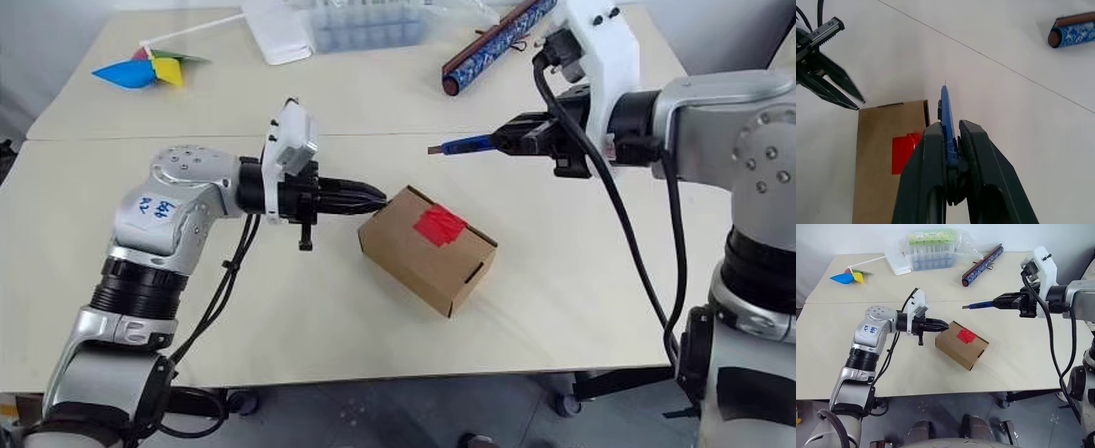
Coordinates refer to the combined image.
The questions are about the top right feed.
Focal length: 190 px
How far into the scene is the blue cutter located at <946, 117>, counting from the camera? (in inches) 3.9 in.
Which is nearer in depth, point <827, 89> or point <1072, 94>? Point <827, 89>.
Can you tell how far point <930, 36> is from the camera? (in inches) 15.3 in.
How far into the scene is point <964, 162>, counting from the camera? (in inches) 2.7 in.
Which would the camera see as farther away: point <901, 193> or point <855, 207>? Point <855, 207>.
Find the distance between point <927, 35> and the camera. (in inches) 15.4 in.
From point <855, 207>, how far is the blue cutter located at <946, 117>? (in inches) 6.7 in.
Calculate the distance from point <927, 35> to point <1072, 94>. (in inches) 11.5 in.
